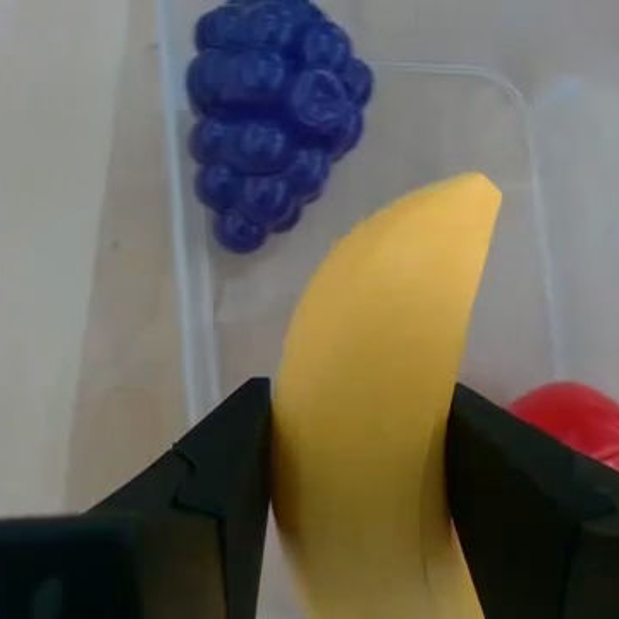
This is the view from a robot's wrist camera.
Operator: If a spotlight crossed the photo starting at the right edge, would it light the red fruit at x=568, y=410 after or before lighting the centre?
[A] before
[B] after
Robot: [A]
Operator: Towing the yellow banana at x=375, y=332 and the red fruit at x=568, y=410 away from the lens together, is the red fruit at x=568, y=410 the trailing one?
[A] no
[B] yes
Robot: [A]
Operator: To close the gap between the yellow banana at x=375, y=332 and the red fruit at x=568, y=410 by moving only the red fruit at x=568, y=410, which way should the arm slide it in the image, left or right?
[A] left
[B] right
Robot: [A]
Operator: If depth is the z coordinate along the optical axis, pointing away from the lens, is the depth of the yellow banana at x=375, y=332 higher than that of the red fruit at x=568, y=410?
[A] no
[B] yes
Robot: [A]
